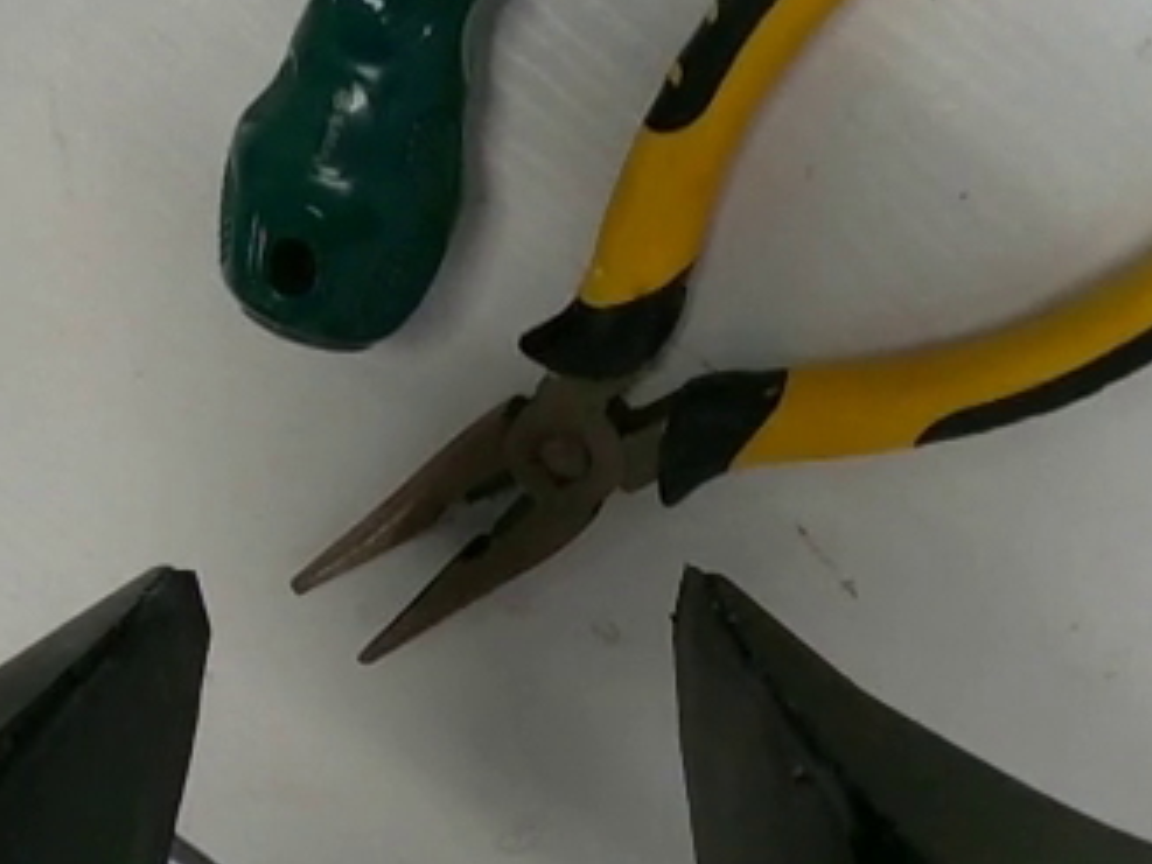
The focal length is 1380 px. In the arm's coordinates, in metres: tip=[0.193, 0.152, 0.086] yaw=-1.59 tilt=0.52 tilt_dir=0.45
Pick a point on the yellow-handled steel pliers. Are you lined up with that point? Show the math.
Yellow-handled steel pliers: at (568, 445)
Where the gripper would land: (563, 385)
Offset right in the picture ≈ 0.001 m
Offset up in the picture ≈ -0.010 m
Picture right, in the arm's axes = (cos(yaw), sin(yaw)) = (cos(-1.59), sin(-1.59)) = (-0.019, -1.000)
Picture up, in the arm's axes = (-sin(yaw), cos(yaw)) = (1.000, -0.019)
Move = offset right × picture right + offset up × picture up = 0.001 × (-0.019, -1.000) + (-0.010) × (1.000, -0.019) = (-0.010, -0.001) m
Target = tip + move = (0.193, 0.152) + (-0.010, -0.001) = (0.183, 0.151) m
Distance to move = √((-0.010)² + (-0.001)²) = 0.010 m
Lined up (within 0.02 m)? 0.010 < 0.02, so yes
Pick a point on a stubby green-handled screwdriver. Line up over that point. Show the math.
Stubby green-handled screwdriver: at (341, 190)
Where the gripper would land: (563, 385)
Offset right in the picture ≈ -0.027 m
Offset up in the picture ≈ 0.032 m
Picture right, in the arm's axes = (cos(yaw), sin(yaw)) = (cos(-1.59), sin(-1.59)) = (-0.019, -1.000)
Picture up, in the arm's axes = (-sin(yaw), cos(yaw)) = (1.000, -0.019)
Move = offset right × picture right + offset up × picture up = -0.027 × (-0.019, -1.000) + 0.032 × (1.000, -0.019) = (0.033, 0.026) m
Target = tip + move = (0.193, 0.152) + (0.033, 0.026) = (0.226, 0.178) m
Distance to move = √(0.033² + 0.026²) = 0.042 m
Lined up before the move (within 0.02 m)? 0.042 ≥ 0.02, so no
